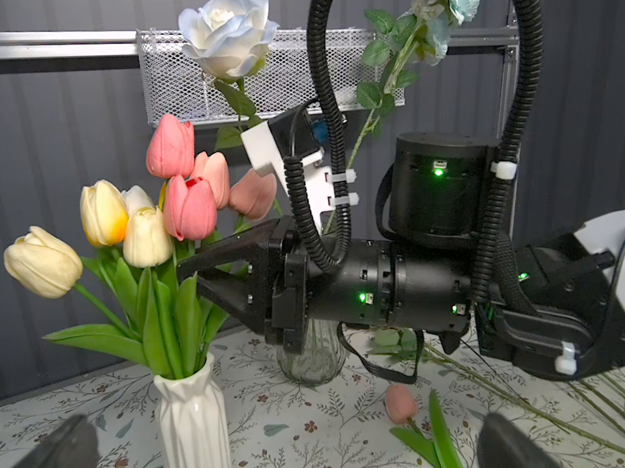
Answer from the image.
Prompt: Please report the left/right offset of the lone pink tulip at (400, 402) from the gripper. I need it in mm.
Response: 143 right

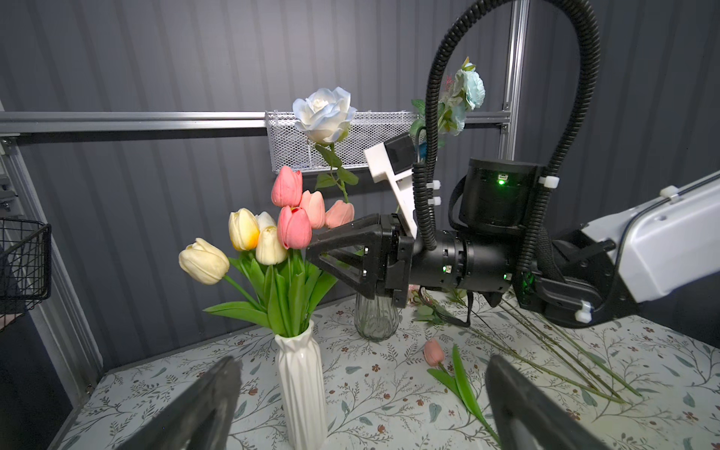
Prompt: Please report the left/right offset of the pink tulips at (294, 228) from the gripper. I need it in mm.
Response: 71 left

